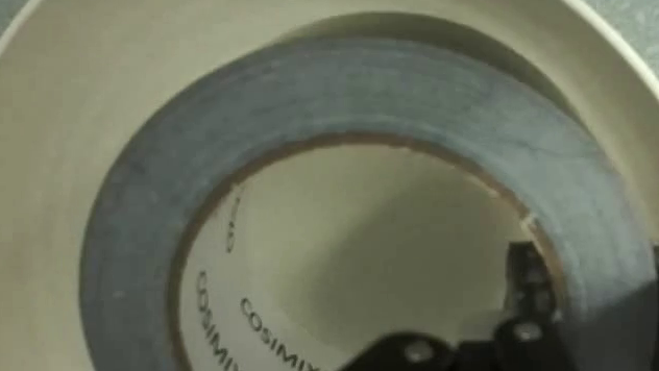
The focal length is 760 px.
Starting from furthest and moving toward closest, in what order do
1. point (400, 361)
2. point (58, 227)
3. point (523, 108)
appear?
point (58, 227), point (523, 108), point (400, 361)

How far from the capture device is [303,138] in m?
0.150

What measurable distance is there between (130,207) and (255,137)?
3.0 centimetres

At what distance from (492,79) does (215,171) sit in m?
0.057

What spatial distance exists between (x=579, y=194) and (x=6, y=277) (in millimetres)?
211

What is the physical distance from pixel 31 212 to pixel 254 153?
0.152 m

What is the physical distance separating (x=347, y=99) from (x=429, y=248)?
0.296 ft

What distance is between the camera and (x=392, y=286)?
232mm

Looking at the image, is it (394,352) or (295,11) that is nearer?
(394,352)

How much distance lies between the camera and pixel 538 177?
143mm

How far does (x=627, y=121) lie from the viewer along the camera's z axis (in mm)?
199

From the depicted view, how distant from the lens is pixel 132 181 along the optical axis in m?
0.159

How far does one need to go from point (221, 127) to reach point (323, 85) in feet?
0.071

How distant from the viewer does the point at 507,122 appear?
0.465 feet

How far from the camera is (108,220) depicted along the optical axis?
162 millimetres

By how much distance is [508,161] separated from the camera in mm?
143

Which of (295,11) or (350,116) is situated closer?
(350,116)

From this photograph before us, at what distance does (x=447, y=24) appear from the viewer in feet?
0.572

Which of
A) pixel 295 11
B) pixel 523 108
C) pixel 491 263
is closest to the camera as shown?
pixel 523 108

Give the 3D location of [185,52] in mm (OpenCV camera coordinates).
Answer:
(-45, -42, 254)

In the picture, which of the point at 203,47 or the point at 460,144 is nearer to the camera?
the point at 460,144

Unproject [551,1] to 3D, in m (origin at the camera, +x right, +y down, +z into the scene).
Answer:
(0.055, -0.046, 0.185)

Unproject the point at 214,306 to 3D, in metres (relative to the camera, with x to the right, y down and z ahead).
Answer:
(-0.027, 0.029, 0.190)
